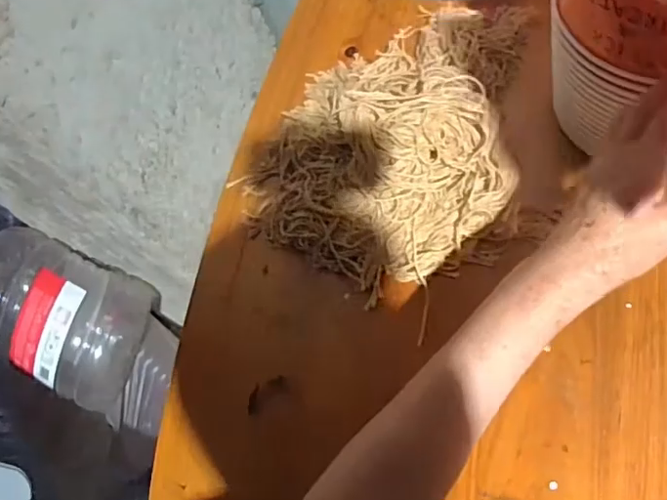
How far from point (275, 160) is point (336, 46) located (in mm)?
154

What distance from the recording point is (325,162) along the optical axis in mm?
530

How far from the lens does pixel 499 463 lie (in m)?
0.41

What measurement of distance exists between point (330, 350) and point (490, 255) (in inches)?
5.94

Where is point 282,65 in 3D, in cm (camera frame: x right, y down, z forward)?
(-6.3, -19.7, 63.1)

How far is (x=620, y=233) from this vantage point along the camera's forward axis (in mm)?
307

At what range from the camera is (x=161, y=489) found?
1.566 ft

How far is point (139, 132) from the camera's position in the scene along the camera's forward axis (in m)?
0.83

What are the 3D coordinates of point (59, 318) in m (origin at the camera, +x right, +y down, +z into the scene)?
(-0.435, 0.101, 0.865)

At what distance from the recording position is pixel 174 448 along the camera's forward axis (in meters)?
0.49

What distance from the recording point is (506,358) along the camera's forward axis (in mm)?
323

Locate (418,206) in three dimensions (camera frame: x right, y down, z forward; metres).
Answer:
(0.069, -0.035, 0.487)

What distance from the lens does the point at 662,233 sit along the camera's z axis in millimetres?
305

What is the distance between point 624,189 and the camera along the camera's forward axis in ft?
1.03
